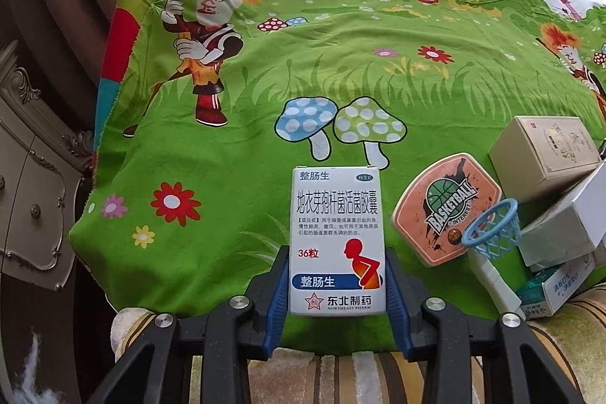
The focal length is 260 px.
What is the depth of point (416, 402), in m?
0.082
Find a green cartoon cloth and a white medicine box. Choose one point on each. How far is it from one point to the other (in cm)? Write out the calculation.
Green cartoon cloth: at (382, 81), depth ≈ 22.8 cm
White medicine box: at (338, 241), depth ≈ 10.7 cm
Gap across the image ≈ 12.6 cm
Depth gap = 22.8 - 10.7 = 12.1 cm
Distance = √(gap across the image² + depth gap²) = √(12.6² + 12.1²) = 17.5 cm
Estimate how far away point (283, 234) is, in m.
0.160
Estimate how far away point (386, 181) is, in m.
0.183
